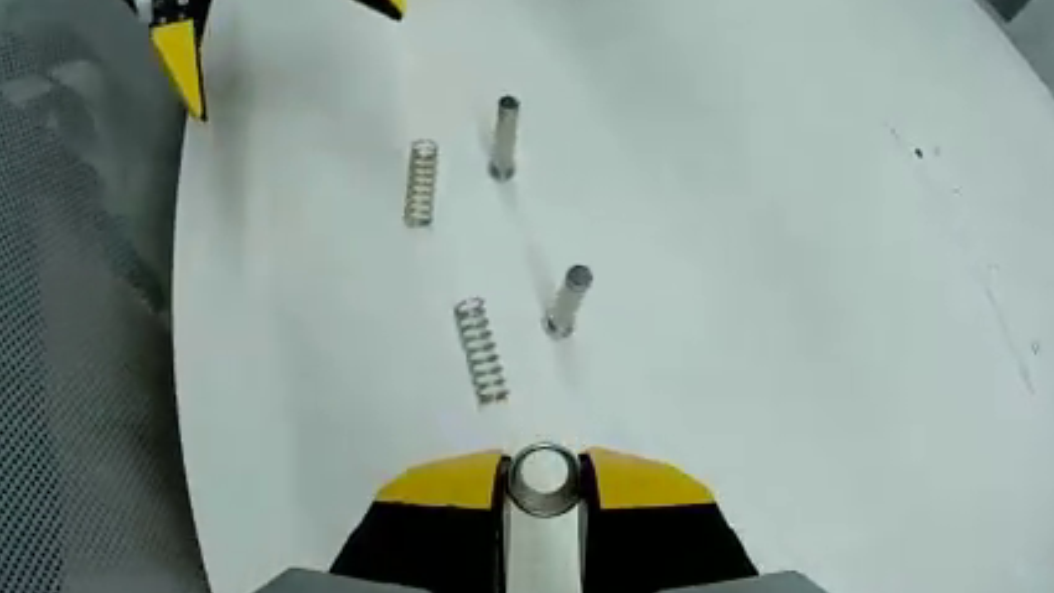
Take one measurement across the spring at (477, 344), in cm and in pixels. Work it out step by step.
Real span ≈ 5.2 cm
Endpoints: (466, 301), (494, 402)
Span in pixels = √((494 − 466)² + (402 − 301)²) = 105 px
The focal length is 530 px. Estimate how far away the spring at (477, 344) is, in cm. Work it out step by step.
Depth = focal length × real span ÷ span in pixels = 530 × 5.2 ÷ 105 = 26.2 cm
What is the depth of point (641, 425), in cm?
24.4
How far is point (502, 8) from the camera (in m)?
0.403
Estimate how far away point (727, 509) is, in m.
0.222
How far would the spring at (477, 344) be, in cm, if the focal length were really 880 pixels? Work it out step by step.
Depth = focal length × real span ÷ span in pixels = 880 × 5.2 ÷ 105 = 43.6 cm
